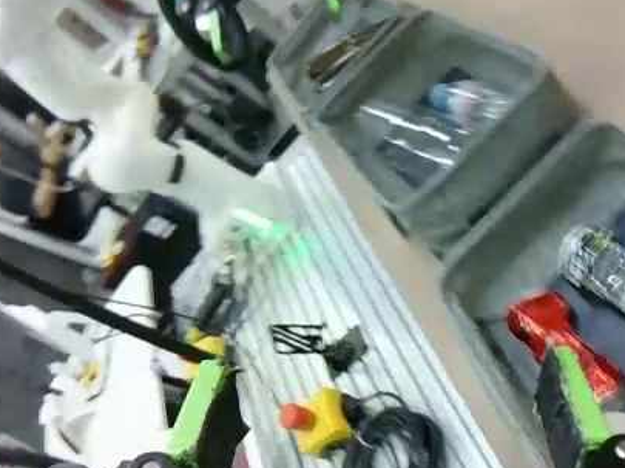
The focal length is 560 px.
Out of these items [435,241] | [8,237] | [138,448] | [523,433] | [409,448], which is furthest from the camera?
[8,237]

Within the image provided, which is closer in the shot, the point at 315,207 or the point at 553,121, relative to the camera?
the point at 553,121

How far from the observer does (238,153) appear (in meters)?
2.655

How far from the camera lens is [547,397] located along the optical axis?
0.406 ft

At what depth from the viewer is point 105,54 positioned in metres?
3.385

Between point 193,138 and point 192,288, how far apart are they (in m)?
1.501

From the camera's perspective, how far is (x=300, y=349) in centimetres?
79.9

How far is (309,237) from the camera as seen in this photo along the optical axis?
3.446 ft

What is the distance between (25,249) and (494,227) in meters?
4.086

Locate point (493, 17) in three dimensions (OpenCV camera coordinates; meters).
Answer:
(0.250, -0.305, 0.722)

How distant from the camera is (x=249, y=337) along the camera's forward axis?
1.053 m

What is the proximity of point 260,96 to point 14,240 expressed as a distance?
2.410 meters

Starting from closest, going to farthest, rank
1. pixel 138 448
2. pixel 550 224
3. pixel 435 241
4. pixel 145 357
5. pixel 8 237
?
pixel 550 224 → pixel 435 241 → pixel 138 448 → pixel 145 357 → pixel 8 237

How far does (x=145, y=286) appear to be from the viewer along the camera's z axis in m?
1.269

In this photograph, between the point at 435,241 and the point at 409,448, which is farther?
the point at 409,448

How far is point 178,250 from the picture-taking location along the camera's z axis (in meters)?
2.421

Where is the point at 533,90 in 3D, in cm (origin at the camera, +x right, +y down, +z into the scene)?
(20.4, -13.4, 48.4)

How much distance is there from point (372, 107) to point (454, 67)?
0.411 feet

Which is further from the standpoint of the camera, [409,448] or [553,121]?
[409,448]

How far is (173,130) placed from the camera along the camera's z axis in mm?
2644

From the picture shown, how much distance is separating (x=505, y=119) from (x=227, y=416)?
434 mm

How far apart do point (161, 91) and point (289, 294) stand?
5.433ft

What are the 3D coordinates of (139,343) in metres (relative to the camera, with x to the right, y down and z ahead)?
(-0.376, 0.235, 1.162)
